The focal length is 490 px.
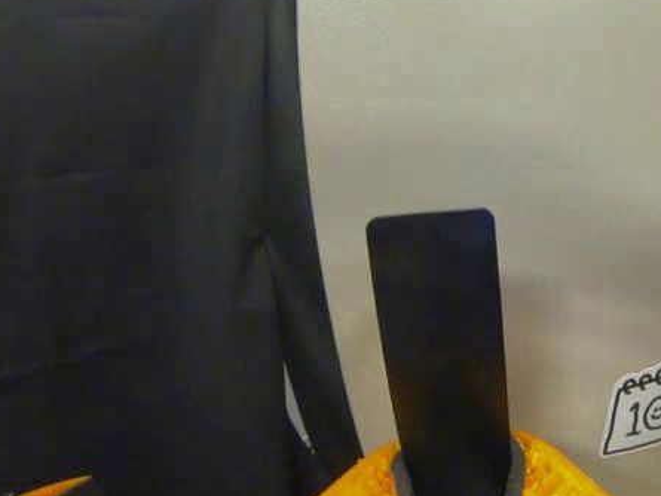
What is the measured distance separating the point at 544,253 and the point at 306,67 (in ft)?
0.337

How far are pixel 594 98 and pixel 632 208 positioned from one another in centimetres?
4.1

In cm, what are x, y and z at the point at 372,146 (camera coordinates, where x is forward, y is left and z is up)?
(14.5, -1.2, 3.6)

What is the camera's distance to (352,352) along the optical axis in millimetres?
156

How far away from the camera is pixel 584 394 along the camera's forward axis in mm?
134

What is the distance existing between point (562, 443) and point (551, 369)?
36mm

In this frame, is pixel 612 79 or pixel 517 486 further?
pixel 612 79

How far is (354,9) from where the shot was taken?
0.462 feet

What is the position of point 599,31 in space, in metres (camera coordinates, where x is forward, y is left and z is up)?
(0.116, -0.079, 0.078)

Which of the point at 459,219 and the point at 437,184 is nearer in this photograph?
the point at 459,219

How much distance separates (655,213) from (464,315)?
2.93 inches

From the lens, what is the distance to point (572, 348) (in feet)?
0.438

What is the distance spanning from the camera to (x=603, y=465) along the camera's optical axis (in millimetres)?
136

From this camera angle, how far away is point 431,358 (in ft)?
0.355

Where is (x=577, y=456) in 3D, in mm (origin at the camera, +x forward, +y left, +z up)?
(139, -83, -88)

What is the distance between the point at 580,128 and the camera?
12.3 centimetres

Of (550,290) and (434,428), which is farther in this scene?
(550,290)

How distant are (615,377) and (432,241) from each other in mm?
89

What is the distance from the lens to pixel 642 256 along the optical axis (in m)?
0.122

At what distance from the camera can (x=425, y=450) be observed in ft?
0.367

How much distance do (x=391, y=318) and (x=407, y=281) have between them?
0.011 meters
